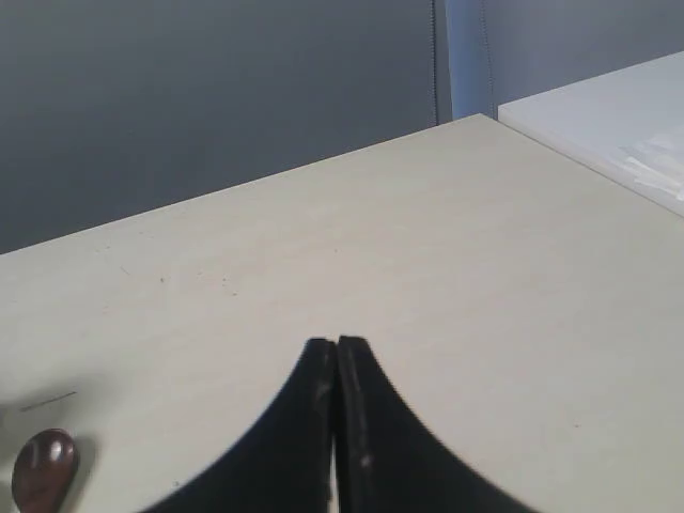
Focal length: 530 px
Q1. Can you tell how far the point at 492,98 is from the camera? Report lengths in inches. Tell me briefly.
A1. Roughly 38.3 inches.

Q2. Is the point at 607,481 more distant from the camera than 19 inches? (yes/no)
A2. No.

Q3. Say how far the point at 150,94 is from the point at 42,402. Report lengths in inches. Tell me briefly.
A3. roughly 21.1 inches

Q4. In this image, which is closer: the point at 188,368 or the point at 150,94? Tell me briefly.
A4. That would be the point at 188,368.

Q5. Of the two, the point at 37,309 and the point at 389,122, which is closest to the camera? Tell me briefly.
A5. The point at 37,309 is closer.

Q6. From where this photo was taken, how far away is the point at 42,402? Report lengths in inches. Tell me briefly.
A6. Around 15.8 inches.

